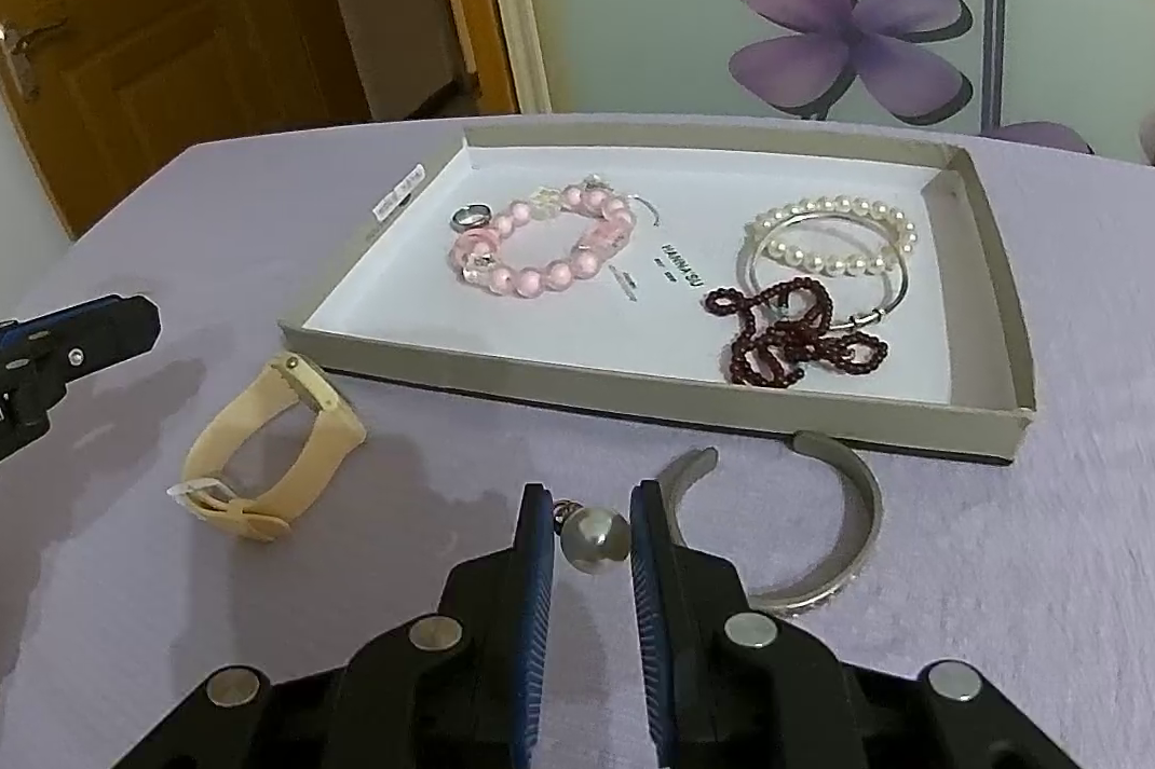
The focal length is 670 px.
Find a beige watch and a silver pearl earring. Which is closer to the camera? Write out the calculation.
Beige watch: at (290, 379), depth ≈ 23.4 cm
Silver pearl earring: at (590, 534), depth ≈ 12.1 cm
Comparison: 12.1 < 23.4
Answer: silver pearl earring
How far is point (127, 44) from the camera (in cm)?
107.3
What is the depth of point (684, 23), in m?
0.691
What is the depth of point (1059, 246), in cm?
27.4
